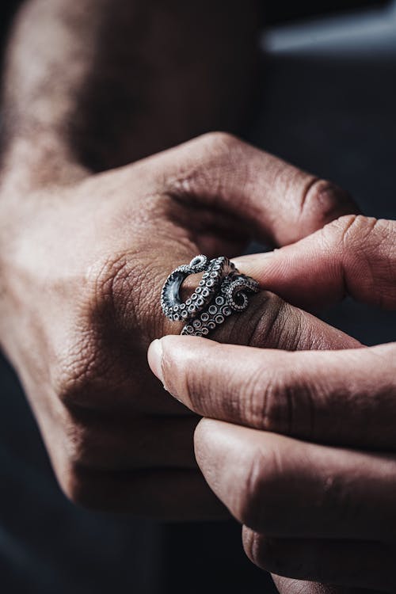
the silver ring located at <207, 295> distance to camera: 24.5 cm
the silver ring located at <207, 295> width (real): 2.6 cm
